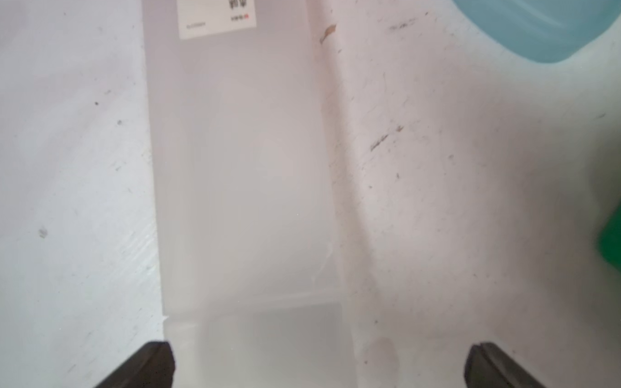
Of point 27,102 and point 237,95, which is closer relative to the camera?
point 237,95

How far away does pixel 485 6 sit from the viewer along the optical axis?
0.416ft

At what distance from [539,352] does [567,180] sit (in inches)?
2.80

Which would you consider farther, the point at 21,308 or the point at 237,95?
the point at 21,308

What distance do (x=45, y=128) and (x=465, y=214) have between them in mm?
208

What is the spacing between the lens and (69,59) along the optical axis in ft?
0.542

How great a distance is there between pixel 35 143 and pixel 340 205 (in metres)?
0.156

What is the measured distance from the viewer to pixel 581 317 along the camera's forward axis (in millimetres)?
125

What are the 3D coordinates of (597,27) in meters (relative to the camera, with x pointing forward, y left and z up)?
(0.120, -0.121, 0.065)

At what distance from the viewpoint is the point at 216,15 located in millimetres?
132

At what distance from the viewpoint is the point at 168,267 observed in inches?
5.07

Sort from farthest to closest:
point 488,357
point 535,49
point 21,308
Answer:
point 21,308, point 535,49, point 488,357

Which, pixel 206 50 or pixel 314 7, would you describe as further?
pixel 314 7

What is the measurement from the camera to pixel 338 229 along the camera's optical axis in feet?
0.461

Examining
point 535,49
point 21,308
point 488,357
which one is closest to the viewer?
point 488,357

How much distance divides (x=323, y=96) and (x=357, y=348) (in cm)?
10.9

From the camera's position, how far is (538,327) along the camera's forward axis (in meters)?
0.127

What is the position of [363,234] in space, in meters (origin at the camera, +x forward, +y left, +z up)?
(0.139, -0.025, -0.017)

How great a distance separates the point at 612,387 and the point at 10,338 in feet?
0.879

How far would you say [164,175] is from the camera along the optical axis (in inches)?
5.22

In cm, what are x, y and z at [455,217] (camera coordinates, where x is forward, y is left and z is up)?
(13.5, -6.6, -1.0)

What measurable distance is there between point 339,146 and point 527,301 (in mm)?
104

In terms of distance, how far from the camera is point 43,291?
0.505ft
